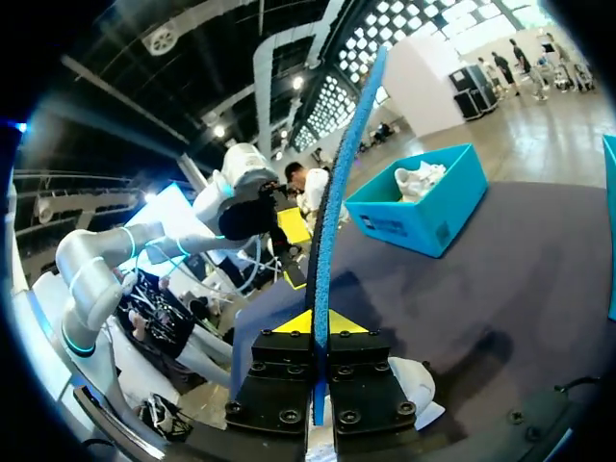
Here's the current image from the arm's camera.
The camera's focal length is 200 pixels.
From where the picture was taken, point (269, 66) is about 418cm away.
The depth of point (474, 210) exceeds that of point (330, 356) by 34cm.
The z-distance from the camera to point (439, 132) is 423cm.
